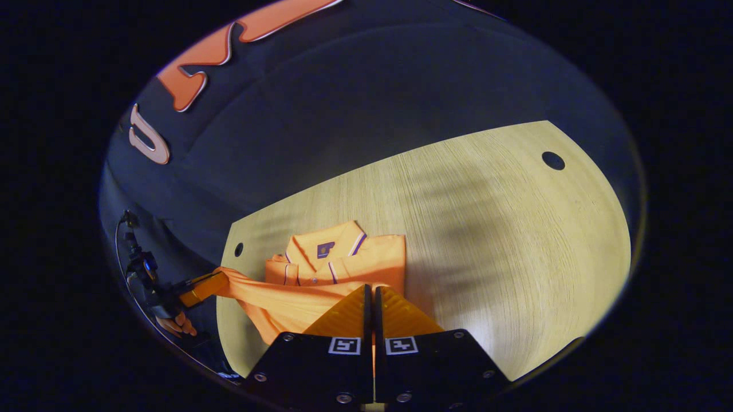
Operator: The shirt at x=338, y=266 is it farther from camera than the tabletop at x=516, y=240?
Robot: yes
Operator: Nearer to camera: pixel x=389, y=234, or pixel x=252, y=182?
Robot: pixel x=389, y=234
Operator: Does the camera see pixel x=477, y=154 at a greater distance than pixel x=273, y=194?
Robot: no
